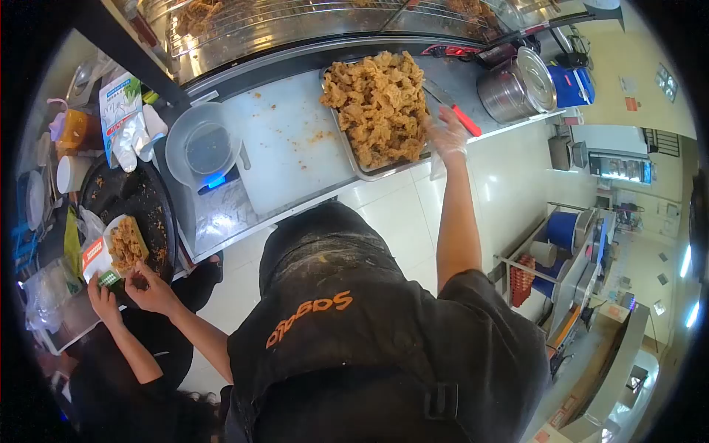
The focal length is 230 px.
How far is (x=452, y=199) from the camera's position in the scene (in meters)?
0.421

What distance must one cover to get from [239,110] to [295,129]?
0.462 feet

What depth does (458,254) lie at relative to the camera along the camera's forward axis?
0.391m

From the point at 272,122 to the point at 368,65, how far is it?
237 millimetres

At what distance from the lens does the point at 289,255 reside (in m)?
0.411

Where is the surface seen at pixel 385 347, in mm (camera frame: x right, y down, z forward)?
(18, 91, 150)

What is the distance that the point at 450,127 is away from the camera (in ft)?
1.362

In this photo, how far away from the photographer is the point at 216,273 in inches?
46.04

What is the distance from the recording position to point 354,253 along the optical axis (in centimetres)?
38.7

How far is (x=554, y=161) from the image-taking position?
2352 millimetres

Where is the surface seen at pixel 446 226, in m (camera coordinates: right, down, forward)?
(0.164, 0.004, 0.415)

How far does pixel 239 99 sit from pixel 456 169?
0.494m

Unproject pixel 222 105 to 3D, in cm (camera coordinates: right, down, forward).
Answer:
(-30.6, -26.3, 38.2)

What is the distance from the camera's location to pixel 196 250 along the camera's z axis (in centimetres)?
43.0

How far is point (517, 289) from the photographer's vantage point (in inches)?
75.66
